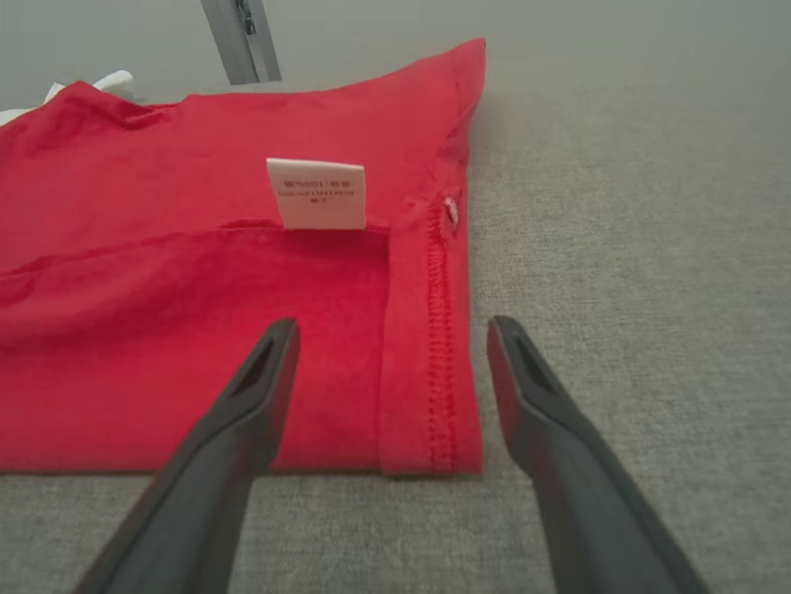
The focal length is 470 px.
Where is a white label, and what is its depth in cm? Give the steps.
Location: (318, 193)
Edge pixels: (274, 193), (365, 193)
Apparent span = 365 - 274 = 91 px
Actual span ≈ 2.5 cm
Distance = focal length × actual span / apparent span = 470 × 2.5 / 91 = 12.9 cm
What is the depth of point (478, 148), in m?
0.217
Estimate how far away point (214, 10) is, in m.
0.564
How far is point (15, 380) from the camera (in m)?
0.134
